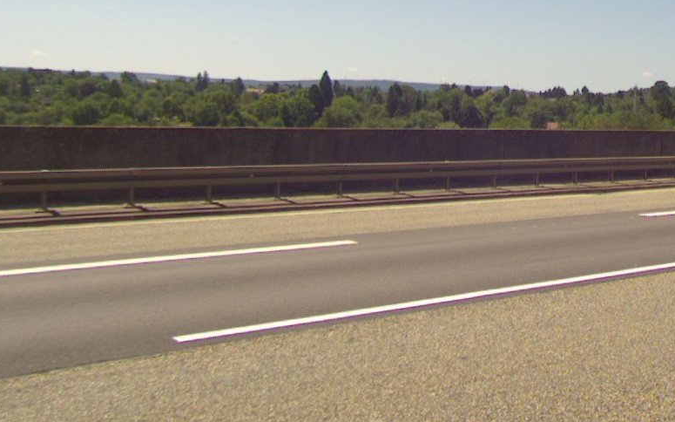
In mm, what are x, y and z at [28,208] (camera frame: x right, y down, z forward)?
(-4819, -87, 15033)

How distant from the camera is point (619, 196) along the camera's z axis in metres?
18.6

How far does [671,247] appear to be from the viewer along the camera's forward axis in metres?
10.5

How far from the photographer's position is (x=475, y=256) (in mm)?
10062

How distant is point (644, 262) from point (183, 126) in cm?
985

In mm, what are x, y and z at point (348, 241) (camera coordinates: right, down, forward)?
(191, 403, 12125)

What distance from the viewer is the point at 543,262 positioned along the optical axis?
9540 mm

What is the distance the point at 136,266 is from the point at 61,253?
1.49 meters

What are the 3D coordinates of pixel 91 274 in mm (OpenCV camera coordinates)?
(-2451, 595, 9567)

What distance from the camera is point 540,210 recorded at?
15616 millimetres

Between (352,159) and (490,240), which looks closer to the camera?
(490,240)

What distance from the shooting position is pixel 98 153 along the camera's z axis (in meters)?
15.9

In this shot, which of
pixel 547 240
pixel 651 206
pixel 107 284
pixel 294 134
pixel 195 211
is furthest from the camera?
pixel 294 134

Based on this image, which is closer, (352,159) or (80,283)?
(80,283)

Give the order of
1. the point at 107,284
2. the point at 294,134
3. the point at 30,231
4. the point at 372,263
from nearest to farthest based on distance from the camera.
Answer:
1. the point at 107,284
2. the point at 372,263
3. the point at 30,231
4. the point at 294,134

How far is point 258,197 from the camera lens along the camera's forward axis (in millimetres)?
16845

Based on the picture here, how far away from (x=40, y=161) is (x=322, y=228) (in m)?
5.26

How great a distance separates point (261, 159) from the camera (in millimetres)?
17430

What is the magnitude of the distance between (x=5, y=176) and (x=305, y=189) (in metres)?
5.72

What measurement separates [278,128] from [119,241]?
19.9 feet

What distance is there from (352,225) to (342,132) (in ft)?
16.3

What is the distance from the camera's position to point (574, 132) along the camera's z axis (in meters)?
21.6

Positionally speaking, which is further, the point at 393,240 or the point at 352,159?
the point at 352,159
